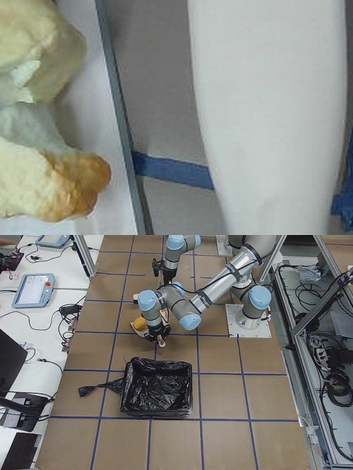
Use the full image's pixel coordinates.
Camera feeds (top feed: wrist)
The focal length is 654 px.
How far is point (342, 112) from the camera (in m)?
0.17
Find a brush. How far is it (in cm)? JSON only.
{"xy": [262, 81], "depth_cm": 16.0}
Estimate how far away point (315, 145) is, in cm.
15.9
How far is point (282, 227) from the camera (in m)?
0.15
